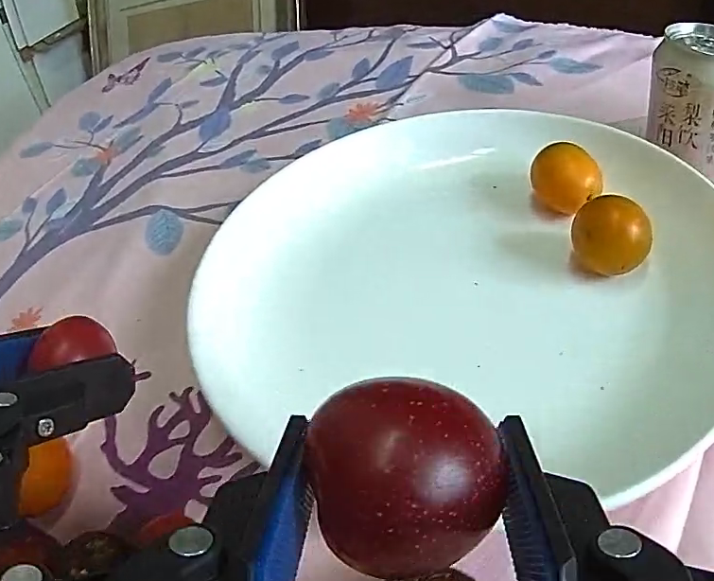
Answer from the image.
Is pixel (417, 55) nearer to the camera than the larger dark red plum at (406, 472), or the other way round?
Answer:
larger dark red plum at (406, 472)
From the camera's point of view, is pixel (323, 469) more than 4.5 cm away? True or false?
Answer:
True.
Which has the larger distance to the camera, pixel (312, 365) or pixel (439, 466)?
Answer:
pixel (312, 365)
